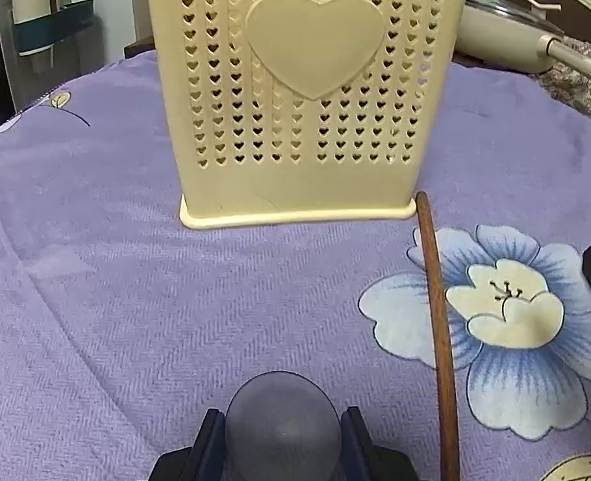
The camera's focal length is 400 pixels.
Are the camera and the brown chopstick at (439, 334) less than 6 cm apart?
no

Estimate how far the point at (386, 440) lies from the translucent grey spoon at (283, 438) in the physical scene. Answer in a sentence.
Measured point to point, the translucent grey spoon at (283, 438) and the point at (386, 440) are 3.7 cm apart.

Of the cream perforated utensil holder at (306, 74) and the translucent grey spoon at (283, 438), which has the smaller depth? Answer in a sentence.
Of the cream perforated utensil holder at (306, 74) and the translucent grey spoon at (283, 438), nearest the camera position is the translucent grey spoon.

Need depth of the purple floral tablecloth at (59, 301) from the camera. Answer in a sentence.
The purple floral tablecloth at (59, 301) is at a depth of 16.4 cm.

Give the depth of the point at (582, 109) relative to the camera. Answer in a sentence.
From the look of it, the point at (582, 109) is 59.9 cm from the camera.

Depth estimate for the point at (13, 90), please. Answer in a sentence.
The point at (13, 90) lies at roughly 59.7 cm from the camera.

